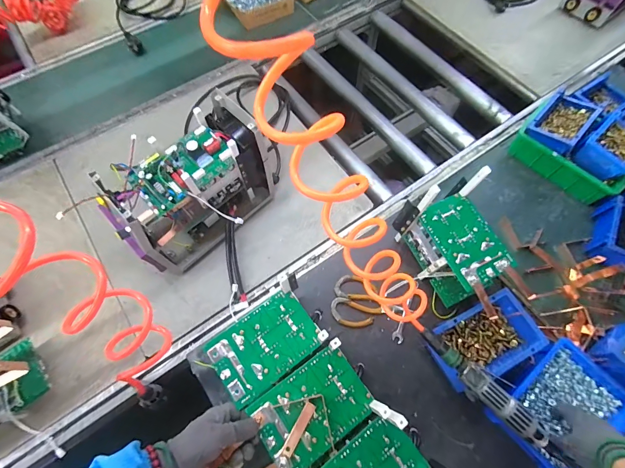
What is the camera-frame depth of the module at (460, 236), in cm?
60.2
